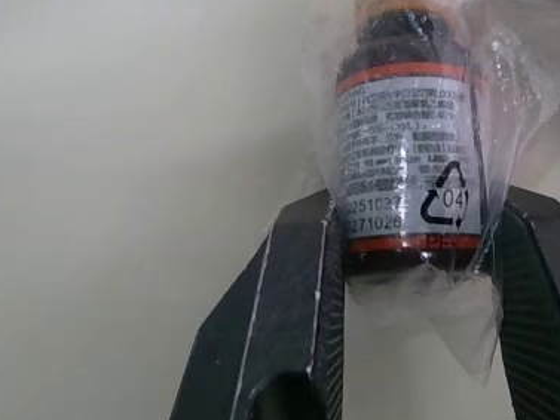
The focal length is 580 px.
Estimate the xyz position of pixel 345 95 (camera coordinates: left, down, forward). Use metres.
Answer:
(-0.010, -0.018, 0.090)

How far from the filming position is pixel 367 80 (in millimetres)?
87

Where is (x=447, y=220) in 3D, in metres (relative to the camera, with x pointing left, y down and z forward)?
(-0.023, 0.001, 0.079)

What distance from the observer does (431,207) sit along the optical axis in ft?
0.260

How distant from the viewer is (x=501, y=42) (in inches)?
3.71

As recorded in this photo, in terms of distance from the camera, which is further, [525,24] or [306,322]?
[525,24]

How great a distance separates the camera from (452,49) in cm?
8.5

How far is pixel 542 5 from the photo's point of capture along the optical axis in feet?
0.319

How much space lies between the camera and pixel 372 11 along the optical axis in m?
0.092

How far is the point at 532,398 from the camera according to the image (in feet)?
0.224

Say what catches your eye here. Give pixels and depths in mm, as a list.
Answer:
- small dark bottle (401, 137): 82 mm

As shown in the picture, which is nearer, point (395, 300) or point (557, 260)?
point (557, 260)

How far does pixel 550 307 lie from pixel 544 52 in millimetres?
56

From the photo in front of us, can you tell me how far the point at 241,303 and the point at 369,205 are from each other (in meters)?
0.025

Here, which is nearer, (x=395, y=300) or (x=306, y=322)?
(x=306, y=322)

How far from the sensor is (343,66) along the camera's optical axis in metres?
0.093
